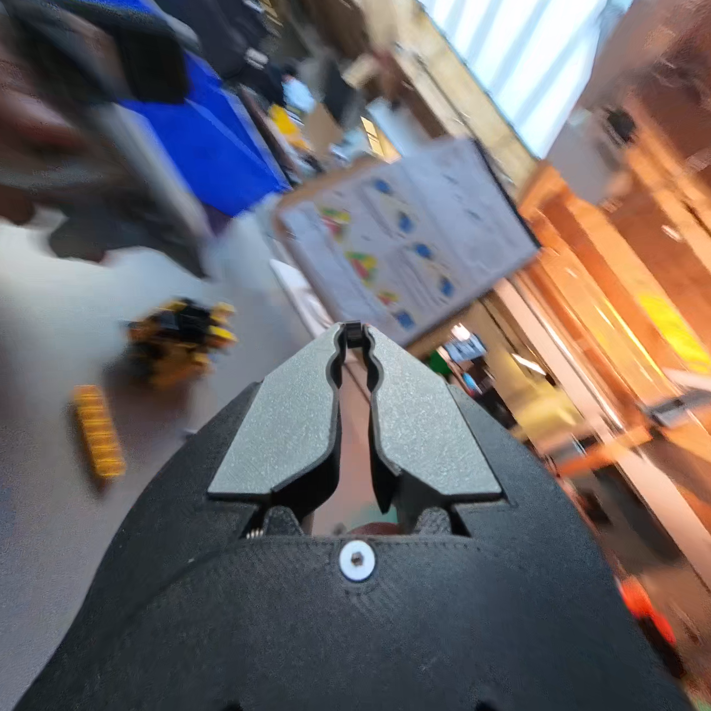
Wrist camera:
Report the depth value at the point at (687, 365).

150.3 inches

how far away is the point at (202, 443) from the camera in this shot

2.9 inches

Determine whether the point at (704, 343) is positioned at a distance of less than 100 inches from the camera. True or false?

false

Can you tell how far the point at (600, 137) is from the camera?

95.2 inches

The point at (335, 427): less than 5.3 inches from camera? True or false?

true

